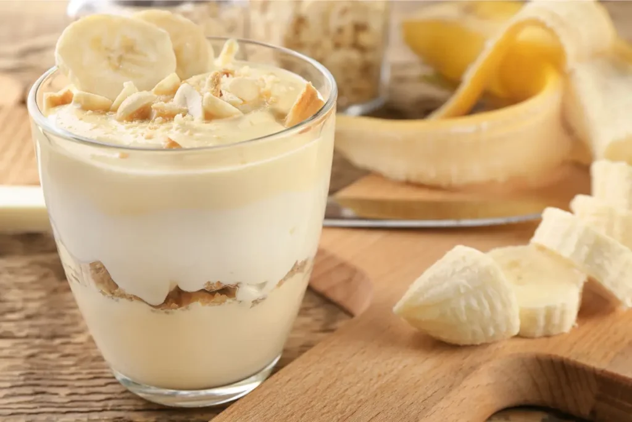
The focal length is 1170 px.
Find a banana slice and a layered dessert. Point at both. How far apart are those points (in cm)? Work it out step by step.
Banana slice: pixel (462, 299), depth ≈ 34.6 cm
Layered dessert: pixel (182, 195), depth ≈ 30.3 cm
Offset across the image ≈ 8.3 cm
Depth offset = 34.6 − 30.3 = 4.3 cm
Distance = √(offset across the image² + depth offset²) = √(8.3² + 4.3²) = 9.3 cm
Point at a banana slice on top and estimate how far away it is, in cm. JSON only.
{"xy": [114, 54], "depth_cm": 33.3}
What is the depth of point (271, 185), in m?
0.312
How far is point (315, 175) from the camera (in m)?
0.327
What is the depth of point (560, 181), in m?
0.463
